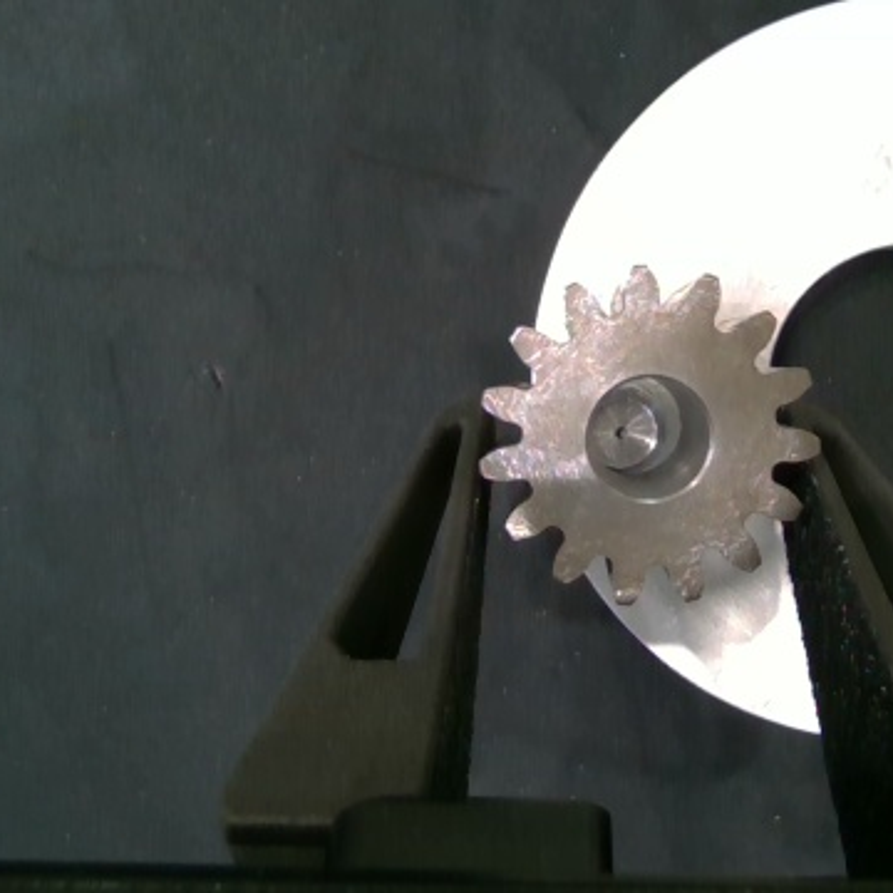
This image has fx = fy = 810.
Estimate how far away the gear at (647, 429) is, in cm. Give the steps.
True size ~ 3.9 cm
Endpoints: (636, 269), (658, 566)
Apparent size = sqrt((658 - 636)**2 + (566 - 269)**2) = 298 px
Depth = focal length * true size / apparent size = 810 * 3.9 / 298 = 10.6 cm
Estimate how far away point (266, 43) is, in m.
0.15
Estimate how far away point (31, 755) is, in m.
0.17
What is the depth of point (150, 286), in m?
0.15
